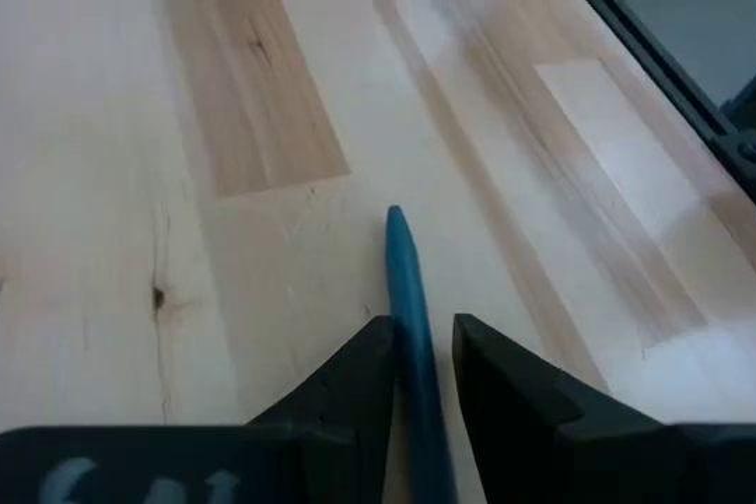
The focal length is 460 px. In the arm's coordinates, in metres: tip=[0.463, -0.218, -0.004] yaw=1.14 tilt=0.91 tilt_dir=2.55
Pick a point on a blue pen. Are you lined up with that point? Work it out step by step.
Blue pen: pixel (401, 259)
Going straight down, the gripper lands at: (418, 335)
Gap right in the image ≈ -0.007 m
Gap up in the image ≈ 0.015 m
Image right, in the arm's axes = (cos(yaw), sin(yaw)) = (cos(1.14), sin(1.14)) = (0.418, 0.909)
Image up, in the arm's axes = (-sin(yaw), cos(yaw)) = (-0.909, 0.418)
Move = gap right × image right + gap up × image up = -0.007 × (0.418, 0.909) + 0.015 × (-0.909, 0.418) = (-0.017, 0.000) m
Target = tip + move = (0.463, -0.218) + (-0.017, 0.000) = (0.446, -0.218) m
Length of the move = √((-0.017)² + 0.000²) = 0.017 m
Lined up (within 0.02 m)? 0.017 < 0.02, so yes
